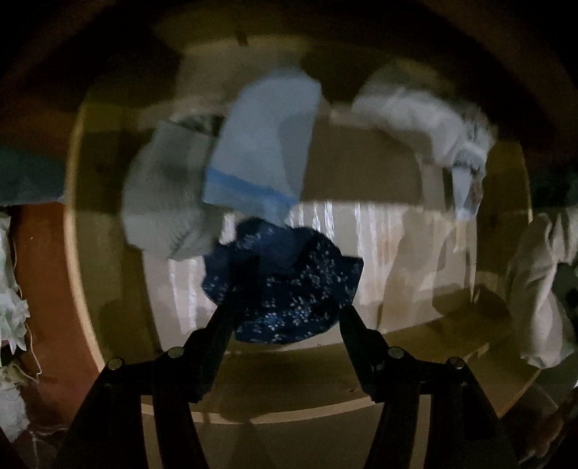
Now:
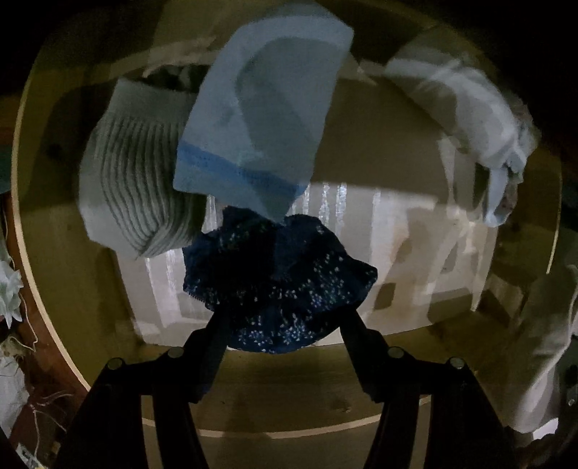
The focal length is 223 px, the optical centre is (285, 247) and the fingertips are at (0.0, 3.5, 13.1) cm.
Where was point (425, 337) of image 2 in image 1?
[425, 333]
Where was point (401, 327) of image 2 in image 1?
[400, 325]
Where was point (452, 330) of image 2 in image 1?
[450, 323]
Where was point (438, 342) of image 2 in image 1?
[438, 336]
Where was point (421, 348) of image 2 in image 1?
[422, 345]
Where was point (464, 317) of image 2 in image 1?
[463, 310]
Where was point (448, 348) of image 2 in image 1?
[450, 339]
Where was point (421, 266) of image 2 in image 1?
[407, 265]
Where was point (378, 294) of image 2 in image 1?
[373, 293]
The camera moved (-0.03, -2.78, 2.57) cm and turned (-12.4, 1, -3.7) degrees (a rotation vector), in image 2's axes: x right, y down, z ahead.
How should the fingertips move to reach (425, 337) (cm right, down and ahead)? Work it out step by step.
In image 1: (425, 333)
Lens distortion: large, but it has little effect on this depth
Without the rotation = (425, 333) rotated by (12.4, -1, 3.7) degrees = (408, 288)
Shift in y = 288 - 337 = -49 px
Pixels from centre = 288 - 247 = 41 px
Depth = (focal length * move down - pixels from centre * move ahead) / shift = (223 * (-2.78) - 41 * 2.57) / (-49) = (-619.94 - 105.37) / (-49) = -725.31 / (-49) = 14.8 cm
Right of the camera: about 11.7 cm
Down from the camera: about 7.5 cm
From the fingertips = (right, down, depth) - fingertips = (11.7, 7.5, 14.8) - (0.0, 3.5, 13.1) = (11.7, 4.0, 1.7) cm
Between the fingers? no
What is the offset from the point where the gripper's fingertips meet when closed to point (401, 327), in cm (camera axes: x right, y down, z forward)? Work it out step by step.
In image 1: (400, 325)
Lens distortion: large, but it has little effect on this depth
Without the rotation = (400, 325) rotated by (12.4, -1, 3.7) degrees = (386, 280)
Shift in y = 280 - 327 = -47 px
Pixels from centre = 280 - 247 = 33 px
Depth = (focal length * move down - pixels from centre * move ahead) / shift = (223 * (-2.78) - 33 * 2.57) / (-47) = (-619.94 - 84.81) / (-47) = -704.75 / (-47) = 15.0 cm
Right of the camera: about 9.1 cm
Down from the camera: about 6.3 cm
From the fingertips = (right, down, depth) - fingertips = (9.1, 6.3, 15.0) - (0.0, 3.5, 13.1) = (9.1, 2.8, 1.9) cm
Between the fingers? no
